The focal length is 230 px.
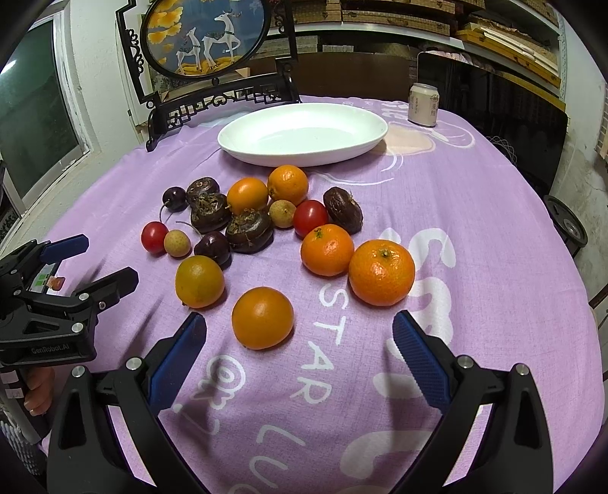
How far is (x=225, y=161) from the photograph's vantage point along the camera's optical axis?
1.035 ft

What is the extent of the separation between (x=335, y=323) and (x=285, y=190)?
0.123 m

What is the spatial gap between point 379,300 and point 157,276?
0.184 m

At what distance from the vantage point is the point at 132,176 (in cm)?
35.0

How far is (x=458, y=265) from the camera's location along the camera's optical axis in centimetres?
15.8

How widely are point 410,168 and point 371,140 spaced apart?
0.066 meters

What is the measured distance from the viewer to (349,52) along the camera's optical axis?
32.04 inches

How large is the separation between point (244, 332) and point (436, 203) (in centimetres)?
21.8

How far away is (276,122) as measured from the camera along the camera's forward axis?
0.389 metres

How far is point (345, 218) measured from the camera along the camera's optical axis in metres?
0.182

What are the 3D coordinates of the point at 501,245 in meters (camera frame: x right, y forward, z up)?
(0.195, 0.166, 0.003)

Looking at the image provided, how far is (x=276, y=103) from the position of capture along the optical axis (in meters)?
0.515

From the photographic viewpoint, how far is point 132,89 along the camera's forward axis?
0.880 metres

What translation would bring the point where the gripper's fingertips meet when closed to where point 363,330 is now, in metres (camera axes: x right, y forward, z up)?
(0.039, 0.010, -0.016)

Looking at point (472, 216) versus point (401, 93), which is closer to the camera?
point (472, 216)

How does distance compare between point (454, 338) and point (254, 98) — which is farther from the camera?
point (254, 98)

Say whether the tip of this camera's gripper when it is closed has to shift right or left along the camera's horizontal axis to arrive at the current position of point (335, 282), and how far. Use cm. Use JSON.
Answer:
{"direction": "right", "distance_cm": 2.3}

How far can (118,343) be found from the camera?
5.31 inches

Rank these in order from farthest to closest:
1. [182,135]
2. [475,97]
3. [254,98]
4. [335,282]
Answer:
[475,97] > [254,98] > [182,135] > [335,282]

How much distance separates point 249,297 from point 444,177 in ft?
0.879

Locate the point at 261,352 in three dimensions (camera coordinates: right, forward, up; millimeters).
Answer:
(-25, 135, -65)

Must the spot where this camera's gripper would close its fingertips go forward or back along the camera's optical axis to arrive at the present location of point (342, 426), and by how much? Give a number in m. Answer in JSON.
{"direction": "back", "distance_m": 0.032}

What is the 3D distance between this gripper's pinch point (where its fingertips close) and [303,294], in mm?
33

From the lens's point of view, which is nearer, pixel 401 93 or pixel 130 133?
pixel 401 93

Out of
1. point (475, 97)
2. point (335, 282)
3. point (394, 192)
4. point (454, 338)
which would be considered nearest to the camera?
point (454, 338)

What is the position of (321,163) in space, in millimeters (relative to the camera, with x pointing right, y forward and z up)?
(23, 252, 95)

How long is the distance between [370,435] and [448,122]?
1.940 ft
